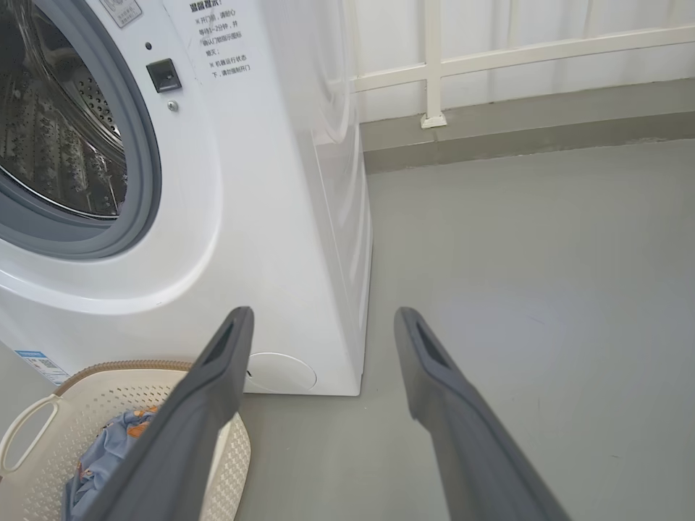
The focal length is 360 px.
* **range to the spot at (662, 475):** 409 millimeters
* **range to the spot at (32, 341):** 512 millimeters
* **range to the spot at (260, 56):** 232 millimeters
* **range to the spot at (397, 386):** 542 millimeters
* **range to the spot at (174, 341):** 466 millimeters
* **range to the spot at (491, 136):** 1039 millimeters
